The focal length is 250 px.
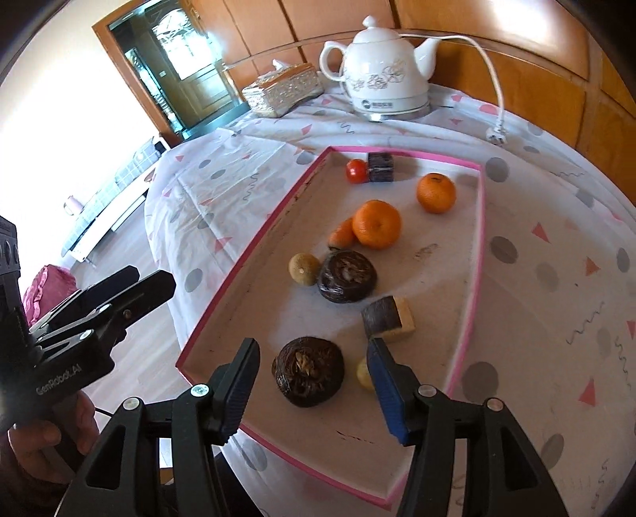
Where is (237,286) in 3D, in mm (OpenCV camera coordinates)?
(-70, 8, 219)

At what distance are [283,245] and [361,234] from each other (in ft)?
0.285

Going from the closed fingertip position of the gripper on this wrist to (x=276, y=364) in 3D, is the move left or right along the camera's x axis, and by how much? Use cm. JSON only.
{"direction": "left", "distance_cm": 2.6}

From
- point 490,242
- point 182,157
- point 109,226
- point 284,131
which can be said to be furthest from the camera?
point 109,226

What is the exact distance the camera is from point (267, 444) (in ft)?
0.414

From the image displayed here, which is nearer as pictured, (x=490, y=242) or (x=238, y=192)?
(x=490, y=242)

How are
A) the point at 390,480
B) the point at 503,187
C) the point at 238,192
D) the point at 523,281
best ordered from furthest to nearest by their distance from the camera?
the point at 238,192, the point at 503,187, the point at 523,281, the point at 390,480

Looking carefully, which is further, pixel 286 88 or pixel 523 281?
pixel 286 88

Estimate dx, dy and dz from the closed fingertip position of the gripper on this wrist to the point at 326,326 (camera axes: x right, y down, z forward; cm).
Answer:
(1.0, 0.2, 6.0)

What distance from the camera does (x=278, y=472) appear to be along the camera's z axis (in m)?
0.141

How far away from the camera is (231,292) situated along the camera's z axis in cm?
21.5

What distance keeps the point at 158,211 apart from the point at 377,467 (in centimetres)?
54.8

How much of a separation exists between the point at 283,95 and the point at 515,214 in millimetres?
544

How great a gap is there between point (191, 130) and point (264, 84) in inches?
148.03

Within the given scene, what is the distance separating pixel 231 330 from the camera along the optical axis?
213 mm

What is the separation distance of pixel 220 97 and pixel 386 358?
4.756 metres

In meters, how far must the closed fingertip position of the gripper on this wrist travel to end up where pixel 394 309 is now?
0.060

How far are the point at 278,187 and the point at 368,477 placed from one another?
333 millimetres

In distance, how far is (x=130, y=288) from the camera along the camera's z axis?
10.9 centimetres

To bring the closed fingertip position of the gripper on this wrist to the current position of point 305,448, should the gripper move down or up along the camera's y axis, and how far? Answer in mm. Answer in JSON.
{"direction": "down", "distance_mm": 85}

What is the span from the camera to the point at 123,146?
1.707m

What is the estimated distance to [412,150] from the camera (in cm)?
26.4

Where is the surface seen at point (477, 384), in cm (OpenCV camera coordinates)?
(11.8, 7.6, 13.3)

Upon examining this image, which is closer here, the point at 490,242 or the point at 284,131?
the point at 490,242

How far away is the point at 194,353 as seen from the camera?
0.620 ft

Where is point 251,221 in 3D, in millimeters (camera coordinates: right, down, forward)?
(-76, -69, 291)

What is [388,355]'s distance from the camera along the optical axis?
3.83 inches
